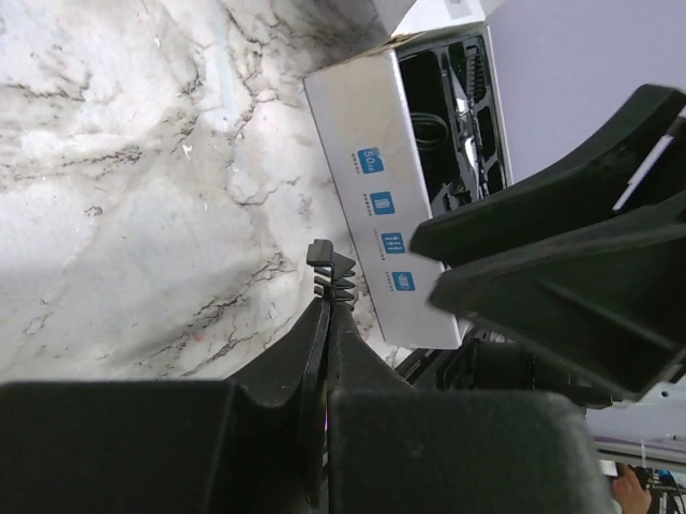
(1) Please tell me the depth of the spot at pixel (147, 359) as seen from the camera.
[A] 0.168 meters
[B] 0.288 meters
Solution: A
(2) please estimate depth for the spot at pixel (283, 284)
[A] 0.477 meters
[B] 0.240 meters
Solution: B
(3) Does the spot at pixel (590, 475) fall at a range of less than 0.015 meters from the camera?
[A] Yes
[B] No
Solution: B
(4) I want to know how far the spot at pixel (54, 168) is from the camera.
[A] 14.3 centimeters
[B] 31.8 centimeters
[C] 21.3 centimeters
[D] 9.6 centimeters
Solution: A
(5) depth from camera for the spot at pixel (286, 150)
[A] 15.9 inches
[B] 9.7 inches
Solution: B
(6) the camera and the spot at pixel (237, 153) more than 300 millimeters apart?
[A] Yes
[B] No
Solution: B
